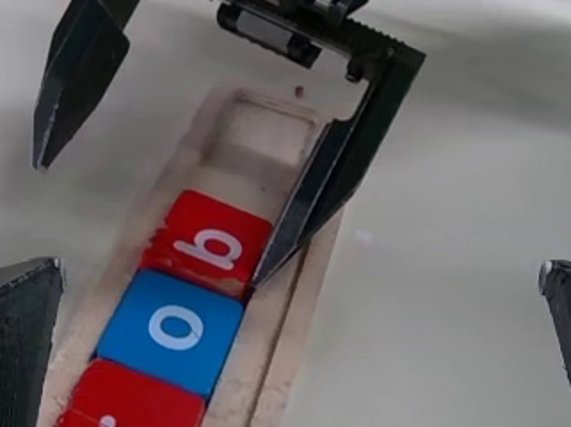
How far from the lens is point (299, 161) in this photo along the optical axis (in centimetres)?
24.4

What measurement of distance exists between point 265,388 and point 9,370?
4.27 inches

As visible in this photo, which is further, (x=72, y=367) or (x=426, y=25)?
(x=426, y=25)

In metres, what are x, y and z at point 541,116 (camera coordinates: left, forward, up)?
(-0.106, 0.299, 0.040)

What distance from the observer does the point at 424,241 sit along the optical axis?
234mm

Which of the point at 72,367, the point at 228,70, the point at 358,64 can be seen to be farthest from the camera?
the point at 228,70

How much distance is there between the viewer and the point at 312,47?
22.1 cm

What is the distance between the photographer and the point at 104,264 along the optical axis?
0.199m

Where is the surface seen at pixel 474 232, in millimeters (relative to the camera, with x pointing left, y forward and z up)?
(-63, 241, -6)

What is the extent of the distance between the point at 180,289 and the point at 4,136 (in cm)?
8.5

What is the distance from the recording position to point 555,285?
100mm

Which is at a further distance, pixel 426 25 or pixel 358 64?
pixel 426 25

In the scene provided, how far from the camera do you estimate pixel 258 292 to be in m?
0.201

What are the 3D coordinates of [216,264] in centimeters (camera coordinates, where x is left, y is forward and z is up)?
(2.0, 20.1, -1.5)

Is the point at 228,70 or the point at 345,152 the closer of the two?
the point at 345,152

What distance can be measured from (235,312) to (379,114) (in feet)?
0.224

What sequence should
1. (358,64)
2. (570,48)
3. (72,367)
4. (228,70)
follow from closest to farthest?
(72,367) < (358,64) < (228,70) < (570,48)

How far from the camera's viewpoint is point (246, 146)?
243 mm

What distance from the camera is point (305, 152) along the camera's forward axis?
247 millimetres

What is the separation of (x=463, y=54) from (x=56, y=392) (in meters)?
0.234

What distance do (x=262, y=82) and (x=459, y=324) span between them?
120mm

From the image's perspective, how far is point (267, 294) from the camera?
0.661ft

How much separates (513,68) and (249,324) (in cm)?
19.4
